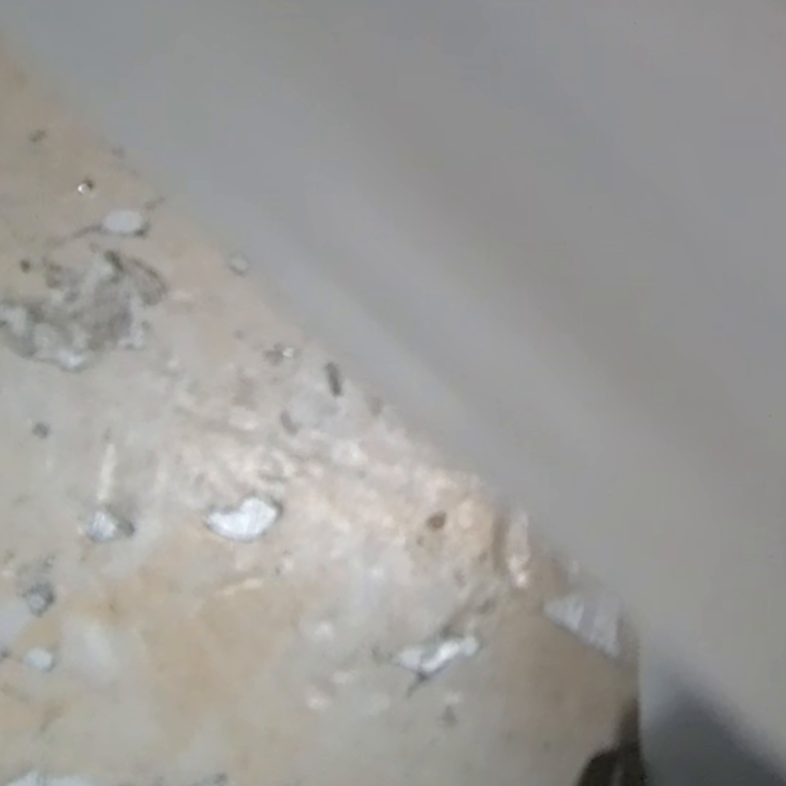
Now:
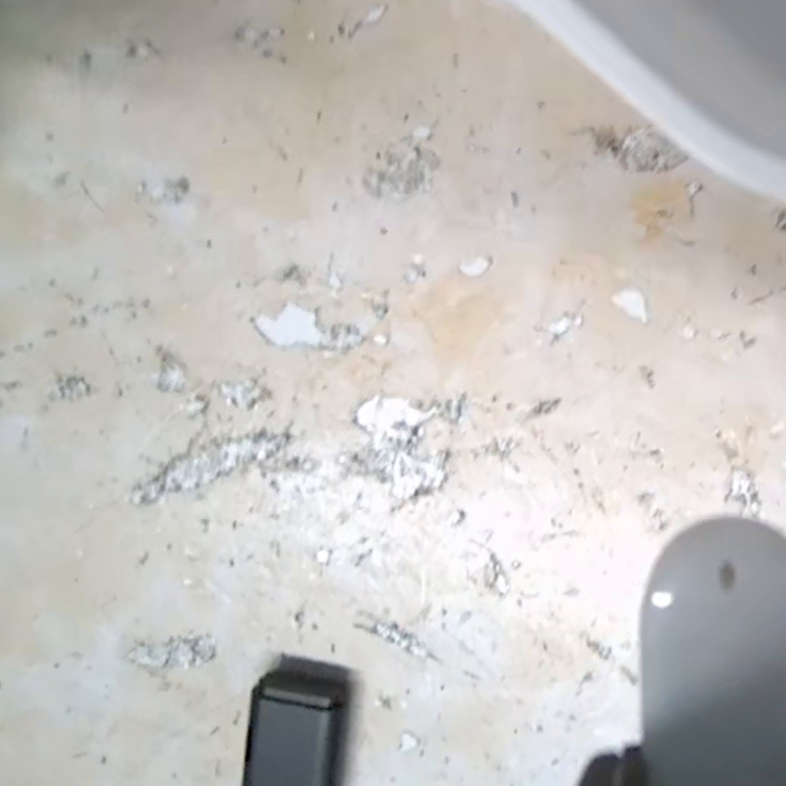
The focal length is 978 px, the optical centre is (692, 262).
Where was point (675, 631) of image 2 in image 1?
moved
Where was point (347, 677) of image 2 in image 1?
out of view
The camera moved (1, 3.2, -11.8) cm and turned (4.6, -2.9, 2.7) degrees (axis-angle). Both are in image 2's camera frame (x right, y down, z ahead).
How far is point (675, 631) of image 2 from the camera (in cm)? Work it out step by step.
Same point in image 1: it moved, so can't triangulate
Depth by eye ≈ 8.2 cm
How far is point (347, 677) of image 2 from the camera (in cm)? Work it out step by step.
Same point in image 1: out of view, so can't triangulate
Depth by eye ≈ 22.1 cm
